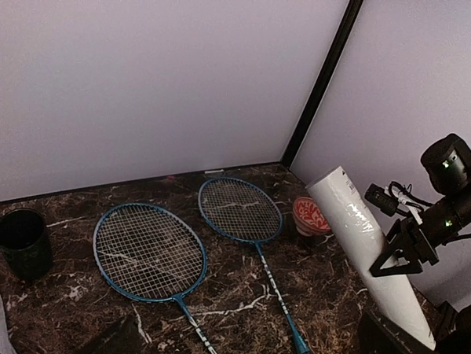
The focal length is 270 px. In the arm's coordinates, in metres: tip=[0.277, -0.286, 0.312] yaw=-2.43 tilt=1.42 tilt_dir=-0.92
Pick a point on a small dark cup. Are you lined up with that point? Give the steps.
Small dark cup: at (16, 230)
Spot straight below the gripper: below the image
Gap right in the image ≈ -0.308 m
Gap up in the image ≈ 0.186 m
Image right, in the arm's axes = (cos(yaw), sin(yaw)) = (cos(-2.43), sin(-2.43)) = (-0.757, -0.653)
Image up, in the arm's axes = (-sin(yaw), cos(yaw)) = (0.653, -0.757)
Move = gap right · image right + gap up · image up = -0.308 · (-0.757, -0.653) + 0.186 · (0.653, -0.757) = (0.355, 0.060) m
New position = tip + move = (0.277, -0.286) + (0.355, 0.060) = (0.632, -0.226) m
Length of the move = √(0.355² + 0.060²) = 0.360 m
Lined up (within 0.02 m)? 0.360 ≥ 0.02, so no
